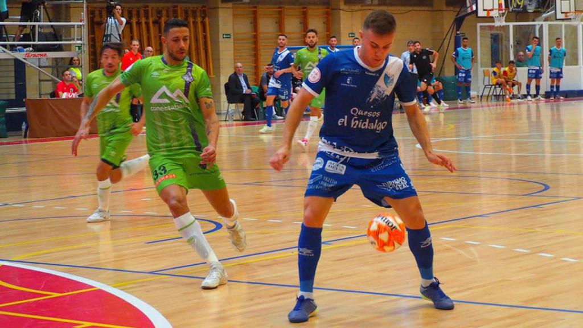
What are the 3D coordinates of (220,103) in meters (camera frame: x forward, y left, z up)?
(31.80, 2.55, 2.16)

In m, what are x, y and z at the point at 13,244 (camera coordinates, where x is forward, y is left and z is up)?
(7.80, 2.43, -0.71)

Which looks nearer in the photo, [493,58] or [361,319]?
[361,319]

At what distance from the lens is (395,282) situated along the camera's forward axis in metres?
5.89

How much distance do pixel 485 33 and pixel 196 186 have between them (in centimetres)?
3036

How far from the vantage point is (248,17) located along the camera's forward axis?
32.1m

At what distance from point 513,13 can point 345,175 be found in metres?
36.9

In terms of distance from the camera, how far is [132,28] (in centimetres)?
2920

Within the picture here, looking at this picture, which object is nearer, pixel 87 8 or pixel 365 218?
pixel 365 218

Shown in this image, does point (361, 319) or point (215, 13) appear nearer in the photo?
point (361, 319)

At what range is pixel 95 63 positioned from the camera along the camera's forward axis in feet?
94.7

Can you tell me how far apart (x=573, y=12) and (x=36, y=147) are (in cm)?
2392

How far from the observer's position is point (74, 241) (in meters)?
7.91

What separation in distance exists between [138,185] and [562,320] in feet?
26.6

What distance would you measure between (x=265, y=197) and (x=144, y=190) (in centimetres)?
199

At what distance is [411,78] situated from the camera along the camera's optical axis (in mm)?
5371

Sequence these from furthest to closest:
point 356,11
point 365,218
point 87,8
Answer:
point 356,11, point 87,8, point 365,218

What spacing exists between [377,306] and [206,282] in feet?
4.02

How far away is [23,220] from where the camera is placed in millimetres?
9242

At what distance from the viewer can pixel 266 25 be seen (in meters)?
32.6

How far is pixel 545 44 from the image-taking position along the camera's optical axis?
3472 cm

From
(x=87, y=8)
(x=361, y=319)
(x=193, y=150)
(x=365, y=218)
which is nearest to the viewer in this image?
(x=361, y=319)

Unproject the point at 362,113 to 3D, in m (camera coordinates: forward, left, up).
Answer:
(5.18, -0.42, 0.30)
